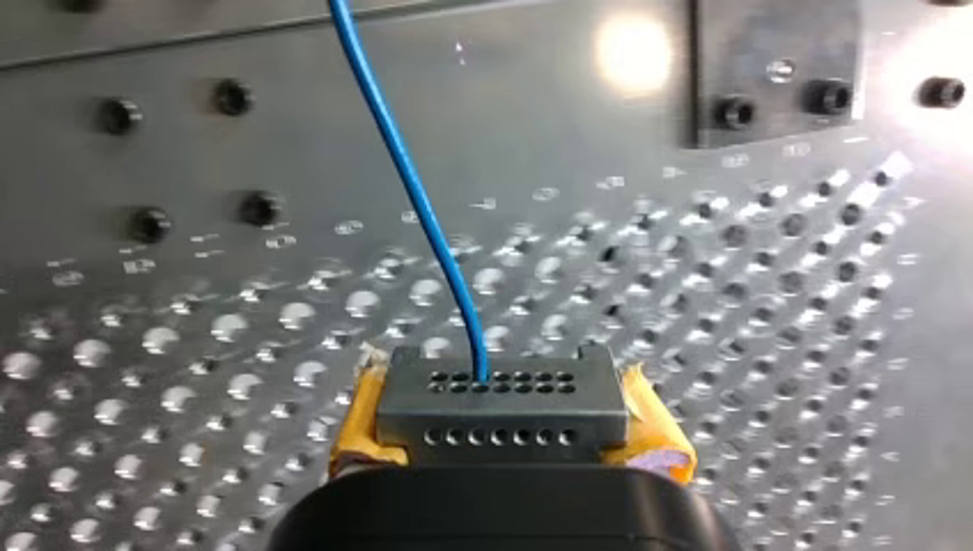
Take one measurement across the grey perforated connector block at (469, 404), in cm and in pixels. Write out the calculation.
Physical size ≈ 4.0 cm
Edge pixels: (379, 406), (622, 403)
Size in pixels = √((622 − 379)² + (406 − 403)²) = 243 px
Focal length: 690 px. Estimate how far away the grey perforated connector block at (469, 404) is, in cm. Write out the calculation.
Distance from the camera = focal length × physical size ÷ size in pixels = 690 × 4.0 ÷ 243 = 11.4 cm
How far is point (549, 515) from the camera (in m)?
0.08
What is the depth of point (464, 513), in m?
0.08
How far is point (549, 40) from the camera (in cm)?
19.5
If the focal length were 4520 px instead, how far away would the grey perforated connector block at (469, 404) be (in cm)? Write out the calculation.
Distance from the camera = focal length × physical size ÷ size in pixels = 4520 × 4.0 ÷ 243 = 74.4 cm
